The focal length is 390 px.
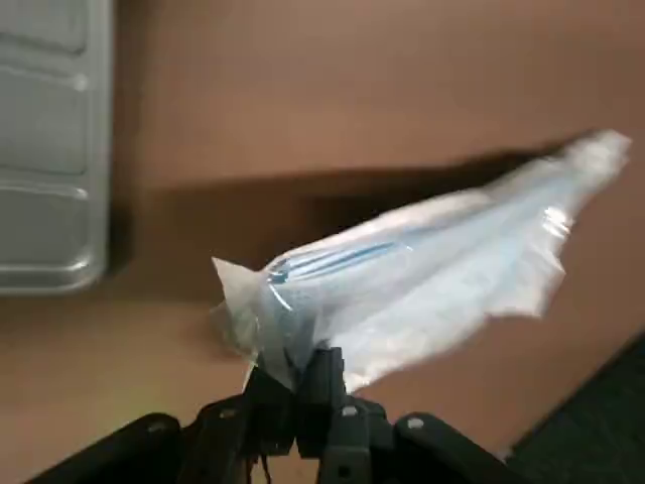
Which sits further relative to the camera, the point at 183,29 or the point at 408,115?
the point at 408,115

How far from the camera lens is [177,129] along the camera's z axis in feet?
0.461

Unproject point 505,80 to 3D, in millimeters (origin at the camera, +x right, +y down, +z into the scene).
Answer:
(80, -74, 172)

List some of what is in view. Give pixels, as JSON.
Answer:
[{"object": "wrapped mask", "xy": [423, 273]}]

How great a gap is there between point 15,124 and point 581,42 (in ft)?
0.732

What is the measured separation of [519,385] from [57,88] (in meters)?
0.491

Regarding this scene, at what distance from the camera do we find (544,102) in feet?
0.613

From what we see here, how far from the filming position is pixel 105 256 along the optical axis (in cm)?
16.1

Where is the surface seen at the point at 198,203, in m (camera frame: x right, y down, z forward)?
(-0.053, -0.018, 0.162)

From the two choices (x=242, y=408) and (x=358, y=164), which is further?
(x=358, y=164)

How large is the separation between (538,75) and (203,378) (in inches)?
9.64

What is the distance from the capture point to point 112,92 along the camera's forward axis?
12.6cm

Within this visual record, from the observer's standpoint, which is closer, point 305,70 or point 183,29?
point 183,29

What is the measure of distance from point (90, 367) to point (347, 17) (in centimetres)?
20.7

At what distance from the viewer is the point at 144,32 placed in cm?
11.9

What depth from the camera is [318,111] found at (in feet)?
0.503

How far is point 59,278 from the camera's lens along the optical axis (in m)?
0.161

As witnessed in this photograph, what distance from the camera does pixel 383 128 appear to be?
16.8cm
